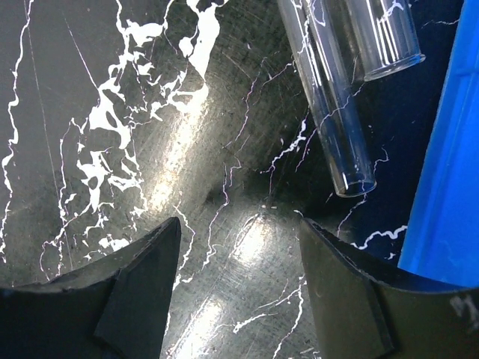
The TCP must translate sideways to align with the blue divided plastic bin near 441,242, by 10 cm to the right.
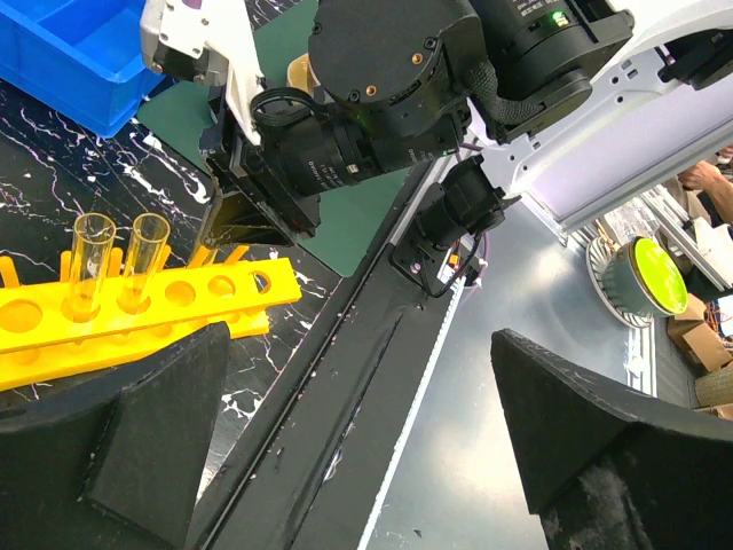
The TCP must translate sideways to align with the tube near 151,229, by 12 cm to the left.
